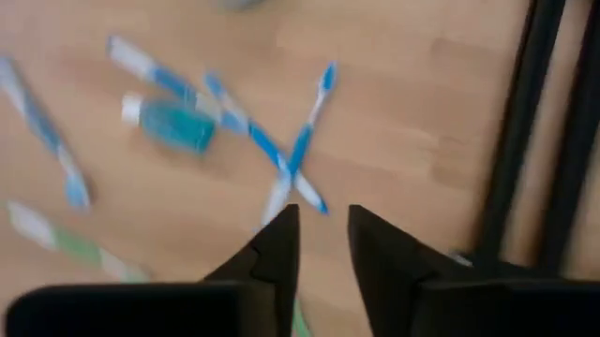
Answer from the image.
The along-axis distance from the fingertips to the blue toothbrush at (22, 97) works out to 24.0 cm.
To line up with the blue toothbrush at (22, 97), the gripper must shift left.
Aligning the fingers with the blue toothbrush at (22, 97), as seen in the wrist camera, takes a vertical move of 0.9 cm up.
